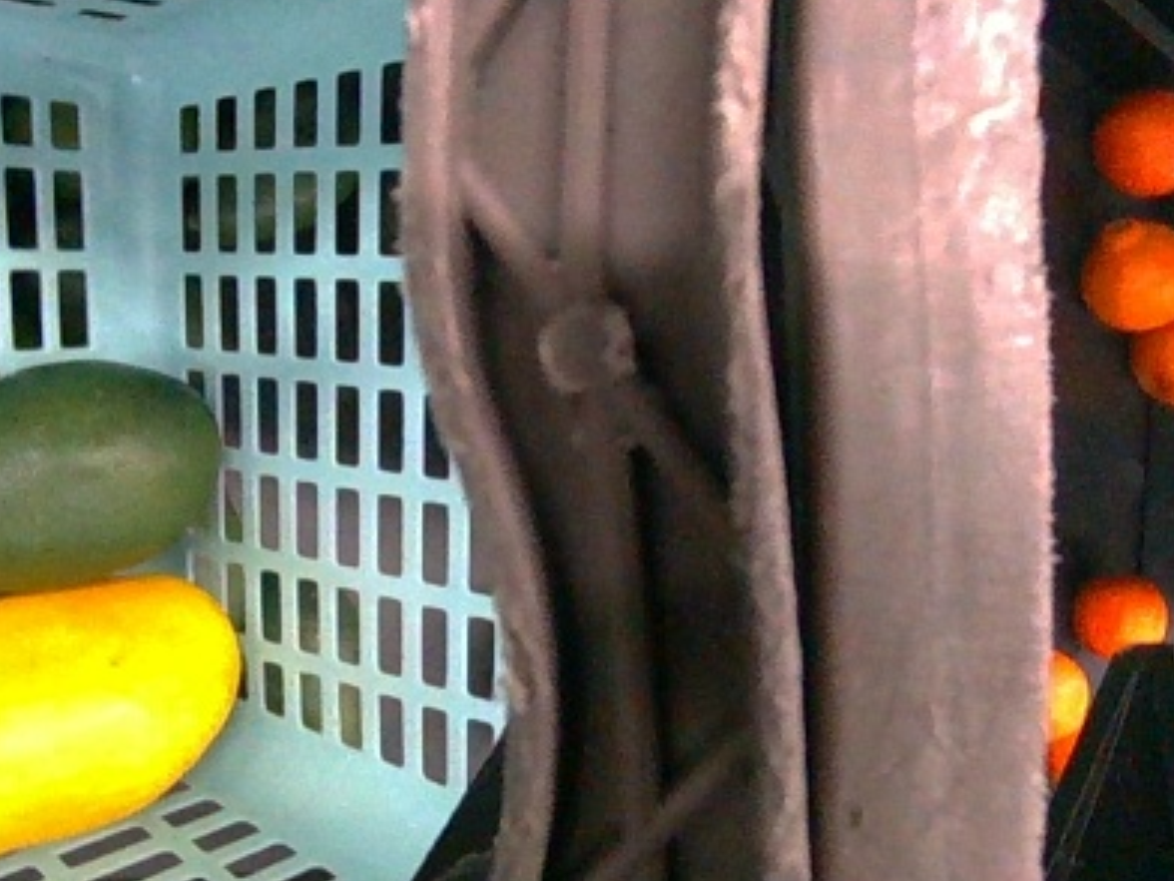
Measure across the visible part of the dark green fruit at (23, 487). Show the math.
Physical size ≈ 5.0 cm
Edges: (2, 383), (43, 585)
Size in pixels = √((43 − 2)² + (585 − 383)²) = 206 px
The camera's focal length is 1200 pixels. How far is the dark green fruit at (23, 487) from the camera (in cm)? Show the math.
Distance = focal length × physical size ÷ size in pixels = 1200 × 5.0 ÷ 206 = 29.1 cm
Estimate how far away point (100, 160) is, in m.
0.320
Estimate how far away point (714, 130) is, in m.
0.069
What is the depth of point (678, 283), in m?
0.071
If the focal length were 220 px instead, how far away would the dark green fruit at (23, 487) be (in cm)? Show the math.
Distance = focal length × physical size ÷ size in pixels = 220 × 5.0 ÷ 206 = 5.3 cm
